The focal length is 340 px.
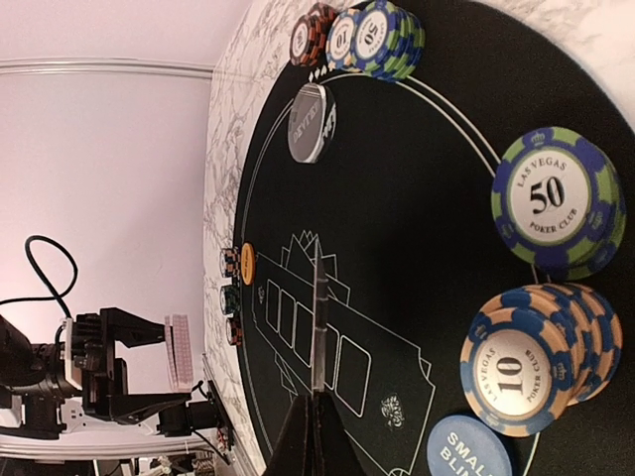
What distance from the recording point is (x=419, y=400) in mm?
147

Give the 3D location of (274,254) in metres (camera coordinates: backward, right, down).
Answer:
(-0.324, -0.033, 0.017)

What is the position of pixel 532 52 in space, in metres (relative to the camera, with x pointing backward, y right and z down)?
(-0.092, 0.080, -0.066)

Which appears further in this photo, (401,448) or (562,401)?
(401,448)

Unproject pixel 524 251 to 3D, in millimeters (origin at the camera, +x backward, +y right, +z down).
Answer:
(-87, 63, 5)

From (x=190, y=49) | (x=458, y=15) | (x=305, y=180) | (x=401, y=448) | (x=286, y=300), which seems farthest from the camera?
(x=190, y=49)

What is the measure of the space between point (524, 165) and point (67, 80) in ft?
2.993

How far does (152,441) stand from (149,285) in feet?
1.561

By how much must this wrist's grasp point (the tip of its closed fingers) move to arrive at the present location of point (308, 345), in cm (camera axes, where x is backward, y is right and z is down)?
(-16.4, -0.2, 3.4)

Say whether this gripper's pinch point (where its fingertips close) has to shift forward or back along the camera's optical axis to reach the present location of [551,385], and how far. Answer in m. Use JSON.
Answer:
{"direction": "back", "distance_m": 0.024}

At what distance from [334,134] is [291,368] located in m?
0.199

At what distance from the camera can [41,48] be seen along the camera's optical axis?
0.508 meters

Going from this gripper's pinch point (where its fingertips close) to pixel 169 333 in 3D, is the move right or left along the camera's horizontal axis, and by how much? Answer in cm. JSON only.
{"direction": "left", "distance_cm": 12.0}

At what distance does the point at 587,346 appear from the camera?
6.9cm

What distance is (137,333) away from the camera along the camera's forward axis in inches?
11.98

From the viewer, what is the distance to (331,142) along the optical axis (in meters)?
0.225

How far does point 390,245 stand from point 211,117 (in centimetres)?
63.3

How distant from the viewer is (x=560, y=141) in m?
0.075

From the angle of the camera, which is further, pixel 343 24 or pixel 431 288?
pixel 343 24

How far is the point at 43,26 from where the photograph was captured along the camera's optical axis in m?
0.427

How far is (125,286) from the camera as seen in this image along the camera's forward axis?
74.1 centimetres

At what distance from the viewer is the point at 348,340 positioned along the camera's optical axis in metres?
0.205

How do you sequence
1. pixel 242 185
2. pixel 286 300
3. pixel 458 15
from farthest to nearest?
pixel 242 185
pixel 286 300
pixel 458 15

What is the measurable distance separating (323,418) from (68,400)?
603 millimetres

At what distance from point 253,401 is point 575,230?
421 mm

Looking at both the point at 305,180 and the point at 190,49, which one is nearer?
the point at 305,180

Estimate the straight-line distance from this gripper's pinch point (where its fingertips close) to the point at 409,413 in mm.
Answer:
85
